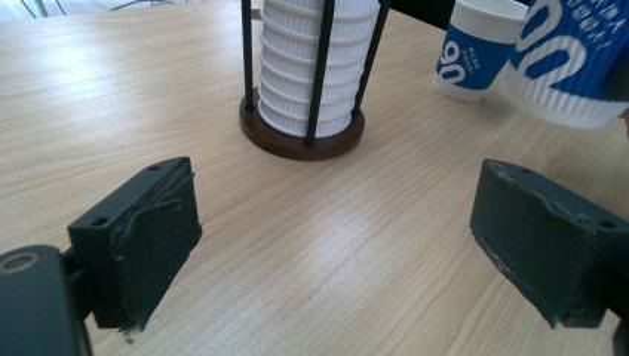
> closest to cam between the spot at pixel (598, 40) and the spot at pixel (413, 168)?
The spot at pixel (598, 40).
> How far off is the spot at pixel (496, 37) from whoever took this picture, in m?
About 0.298 m.
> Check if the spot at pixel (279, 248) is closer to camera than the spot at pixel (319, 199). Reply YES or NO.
YES.
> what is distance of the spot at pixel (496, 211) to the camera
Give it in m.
About 0.075 m.
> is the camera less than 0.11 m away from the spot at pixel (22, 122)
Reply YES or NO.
NO.
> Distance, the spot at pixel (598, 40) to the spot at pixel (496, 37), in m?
About 0.188 m.
